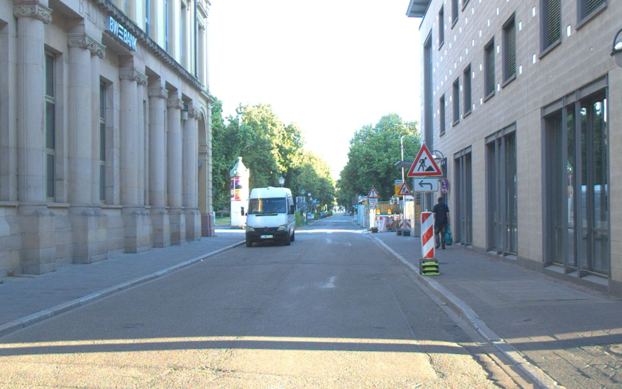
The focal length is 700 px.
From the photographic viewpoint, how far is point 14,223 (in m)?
15.8

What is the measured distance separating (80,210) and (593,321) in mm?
14255

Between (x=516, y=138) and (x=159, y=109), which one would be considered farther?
(x=159, y=109)

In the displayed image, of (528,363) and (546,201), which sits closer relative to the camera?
(528,363)

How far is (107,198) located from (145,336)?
14.9m

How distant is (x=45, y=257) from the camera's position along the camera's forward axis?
1619 centimetres

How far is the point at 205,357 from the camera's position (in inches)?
296

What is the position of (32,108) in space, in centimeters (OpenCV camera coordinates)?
(-636, -186, 1616)

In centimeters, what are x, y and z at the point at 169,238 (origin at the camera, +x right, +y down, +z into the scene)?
(-557, 164, 2767)

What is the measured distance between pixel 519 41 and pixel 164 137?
15067mm

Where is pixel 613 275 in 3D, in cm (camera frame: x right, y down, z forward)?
(492, 126, 1131)

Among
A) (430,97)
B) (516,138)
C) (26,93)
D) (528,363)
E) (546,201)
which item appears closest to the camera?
(528,363)

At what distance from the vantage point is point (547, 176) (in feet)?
49.3

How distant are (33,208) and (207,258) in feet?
27.1

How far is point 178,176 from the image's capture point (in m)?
30.1

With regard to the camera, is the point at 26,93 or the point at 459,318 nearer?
the point at 459,318

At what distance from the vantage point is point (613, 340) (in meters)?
7.82

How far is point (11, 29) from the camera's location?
16.0 m

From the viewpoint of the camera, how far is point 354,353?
7.70m

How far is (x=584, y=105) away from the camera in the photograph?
13283 mm

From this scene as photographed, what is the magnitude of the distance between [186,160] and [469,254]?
15836 mm

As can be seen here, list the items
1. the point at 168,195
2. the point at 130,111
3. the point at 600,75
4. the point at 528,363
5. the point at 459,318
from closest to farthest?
1. the point at 528,363
2. the point at 459,318
3. the point at 600,75
4. the point at 130,111
5. the point at 168,195

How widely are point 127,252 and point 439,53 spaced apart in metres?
16.1
